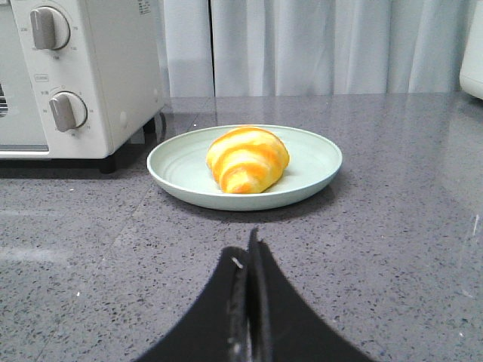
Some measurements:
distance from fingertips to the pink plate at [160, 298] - No pink plate in view.
pixel of the plate - [317, 162]
